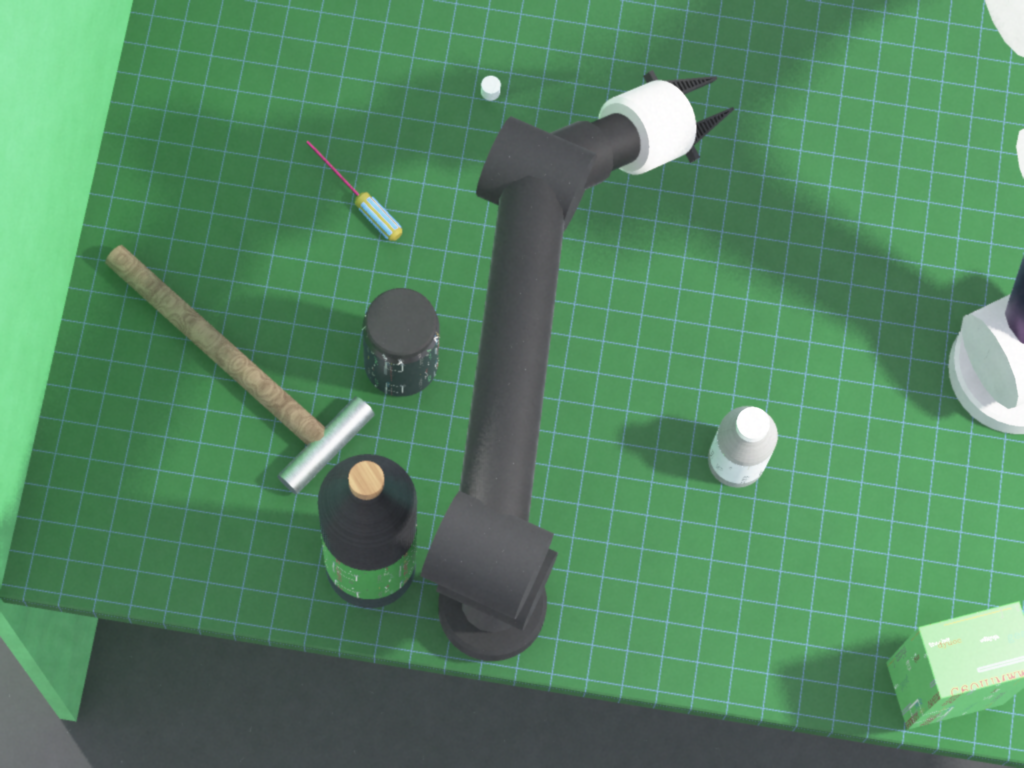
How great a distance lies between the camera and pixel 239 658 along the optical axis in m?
3.068

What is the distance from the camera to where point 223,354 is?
2504 millimetres

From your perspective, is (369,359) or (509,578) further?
(369,359)

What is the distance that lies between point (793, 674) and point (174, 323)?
0.697 m

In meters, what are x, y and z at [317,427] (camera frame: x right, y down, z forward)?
(-0.190, 0.042, 2.486)

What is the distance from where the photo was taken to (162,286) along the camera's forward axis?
252.5cm

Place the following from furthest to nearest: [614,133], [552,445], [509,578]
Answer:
[552,445]
[614,133]
[509,578]

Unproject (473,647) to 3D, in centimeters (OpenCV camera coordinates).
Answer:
(-3.7, 25.0, 241.6)

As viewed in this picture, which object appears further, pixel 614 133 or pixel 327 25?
pixel 327 25

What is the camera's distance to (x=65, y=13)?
7.605 ft

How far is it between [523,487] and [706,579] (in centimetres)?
40.8

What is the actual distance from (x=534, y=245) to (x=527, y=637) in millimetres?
402

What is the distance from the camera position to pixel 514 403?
2.160 metres

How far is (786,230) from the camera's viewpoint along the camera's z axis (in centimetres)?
259.5

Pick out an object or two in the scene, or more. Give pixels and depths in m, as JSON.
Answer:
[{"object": "jar", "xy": [401, 342], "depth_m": 2.406}, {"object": "bottle", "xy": [742, 446], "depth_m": 2.414}]

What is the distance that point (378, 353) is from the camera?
2.420 m

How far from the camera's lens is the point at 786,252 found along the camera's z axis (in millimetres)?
2588

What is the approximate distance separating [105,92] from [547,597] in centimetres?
67.9
